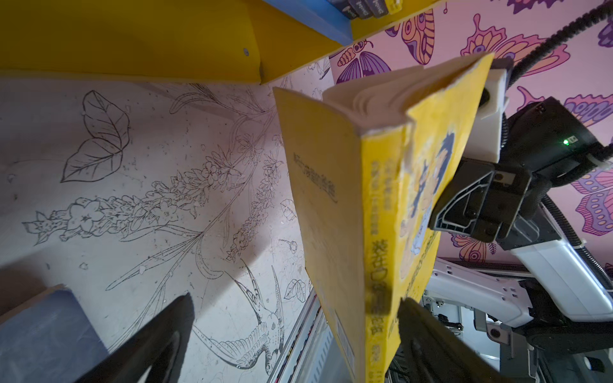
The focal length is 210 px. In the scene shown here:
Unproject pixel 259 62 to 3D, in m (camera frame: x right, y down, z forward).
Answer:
(-0.050, -0.167, 0.308)

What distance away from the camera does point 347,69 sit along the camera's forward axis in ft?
2.08

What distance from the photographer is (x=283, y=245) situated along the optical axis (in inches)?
13.25

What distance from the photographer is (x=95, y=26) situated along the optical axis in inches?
6.11

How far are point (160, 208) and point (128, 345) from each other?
14.4cm

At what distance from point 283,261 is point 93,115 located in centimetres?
27.0

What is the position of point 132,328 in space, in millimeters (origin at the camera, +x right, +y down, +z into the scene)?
(-125, 103, 167)

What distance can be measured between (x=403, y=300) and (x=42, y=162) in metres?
0.22

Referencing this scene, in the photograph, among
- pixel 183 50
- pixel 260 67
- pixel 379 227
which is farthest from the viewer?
pixel 260 67

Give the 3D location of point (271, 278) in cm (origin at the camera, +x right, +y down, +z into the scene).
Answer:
(-3.3, 12.2, 30.6)

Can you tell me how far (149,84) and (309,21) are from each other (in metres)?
0.15

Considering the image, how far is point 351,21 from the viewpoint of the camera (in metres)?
0.24

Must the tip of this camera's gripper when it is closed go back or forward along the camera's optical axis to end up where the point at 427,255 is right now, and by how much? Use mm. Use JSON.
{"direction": "forward", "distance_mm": 84}

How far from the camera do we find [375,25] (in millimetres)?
234

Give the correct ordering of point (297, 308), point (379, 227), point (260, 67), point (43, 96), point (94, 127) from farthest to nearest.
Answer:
point (297, 308), point (260, 67), point (94, 127), point (43, 96), point (379, 227)

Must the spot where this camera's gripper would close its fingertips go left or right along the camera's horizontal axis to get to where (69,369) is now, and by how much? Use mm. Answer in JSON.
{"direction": "left", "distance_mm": 121}

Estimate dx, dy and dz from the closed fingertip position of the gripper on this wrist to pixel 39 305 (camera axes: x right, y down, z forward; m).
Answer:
(-0.130, 0.006, 0.016)

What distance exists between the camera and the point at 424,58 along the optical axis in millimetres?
542

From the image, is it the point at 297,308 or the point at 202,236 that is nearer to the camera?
the point at 202,236

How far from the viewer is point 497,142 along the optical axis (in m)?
0.20

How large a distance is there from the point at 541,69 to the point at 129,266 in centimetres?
78.1

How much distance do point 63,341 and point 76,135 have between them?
121 mm

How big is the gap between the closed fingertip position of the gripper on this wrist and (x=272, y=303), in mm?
236

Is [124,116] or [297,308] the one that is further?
[297,308]

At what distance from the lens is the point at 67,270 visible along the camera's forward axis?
14.0 cm

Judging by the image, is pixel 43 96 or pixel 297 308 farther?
pixel 297 308

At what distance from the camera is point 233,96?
10.98 inches
